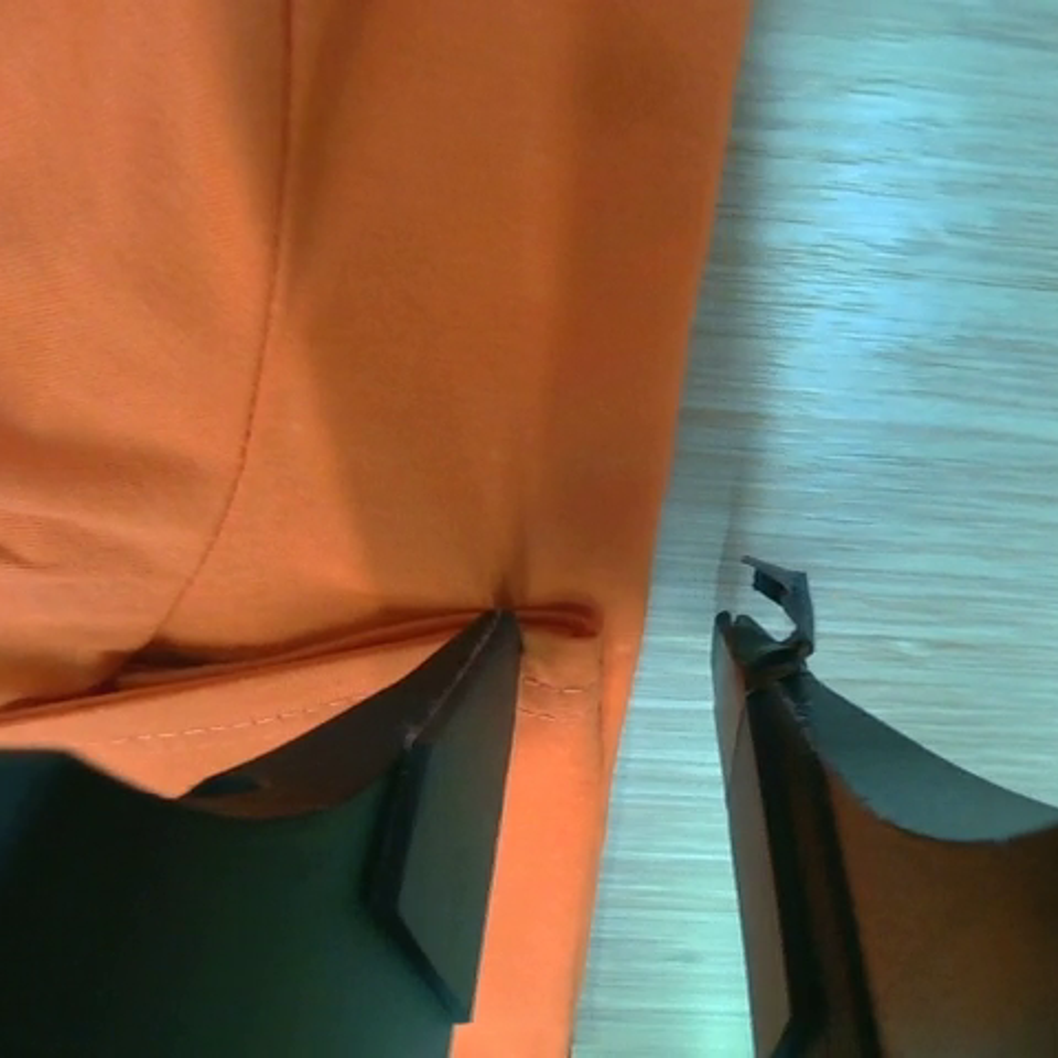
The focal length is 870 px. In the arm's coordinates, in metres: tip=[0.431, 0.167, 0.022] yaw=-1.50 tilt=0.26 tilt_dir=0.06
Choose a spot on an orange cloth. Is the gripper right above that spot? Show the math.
Orange cloth: pixel (309, 292)
Going straight down, the gripper lands at: (613, 622)
Gap right in the picture ~ -0.041 m
Gap up in the picture ~ 0.059 m
Picture right, in the arm's axes = (cos(yaw), sin(yaw)) = (cos(-1.50), sin(-1.50)) = (0.071, -0.997)
Picture up, in the arm's axes = (-sin(yaw), cos(yaw)) = (0.997, 0.071)
Move = gap right * picture right + gap up * picture up = -0.041 * (0.071, -0.997) + 0.059 * (0.997, 0.071) = (0.056, 0.045) m
Target = tip + move = (0.431, 0.167) + (0.056, 0.045) = (0.487, 0.212) m
Distance to move = sqrt(0.056**2 + 0.045**2) = 0.072 m
Lined up (within 0.02 m)? 0.072 >= 0.02, so no
